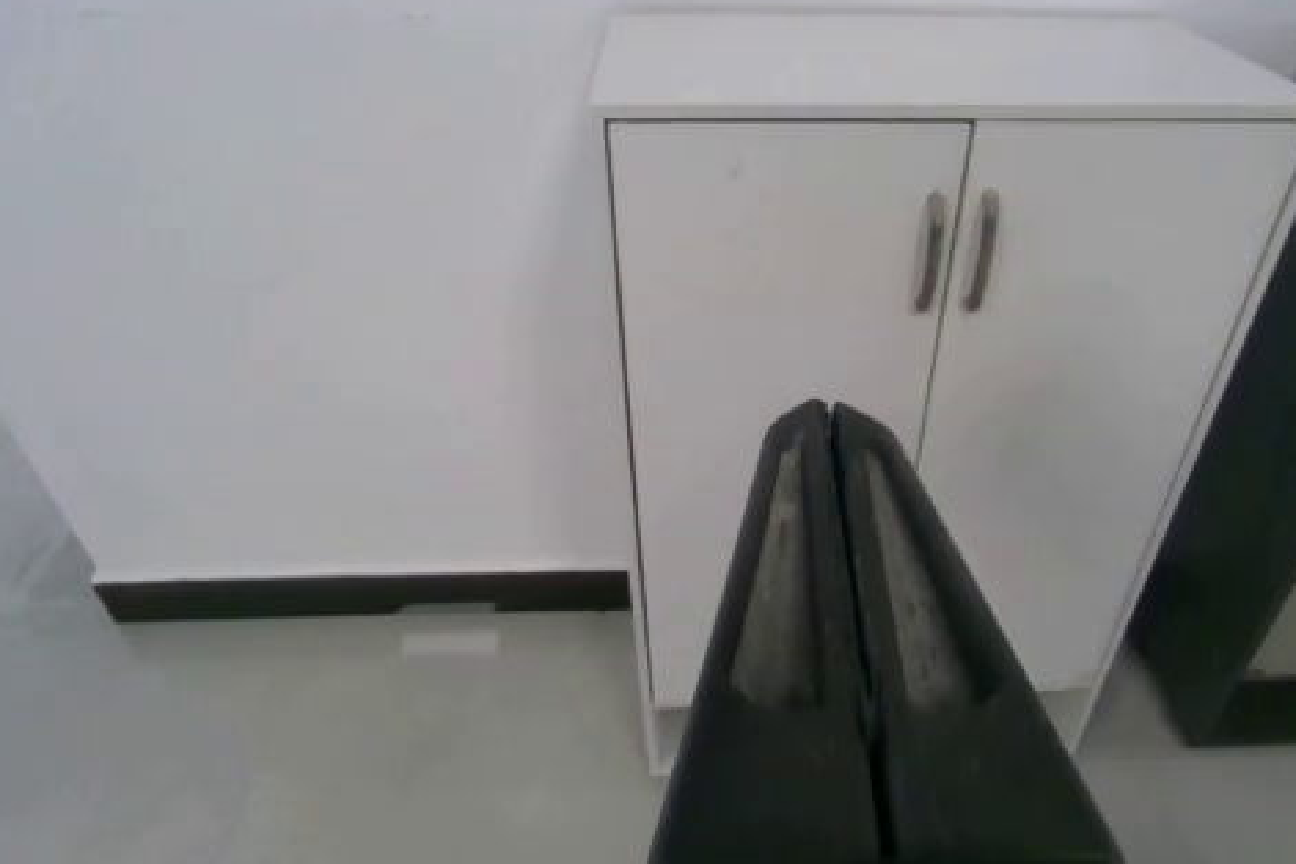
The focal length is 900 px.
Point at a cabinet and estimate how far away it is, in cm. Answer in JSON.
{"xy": [953, 70], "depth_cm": 56.1}
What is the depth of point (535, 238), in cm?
76.5
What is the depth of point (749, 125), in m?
0.50
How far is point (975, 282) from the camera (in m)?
0.57
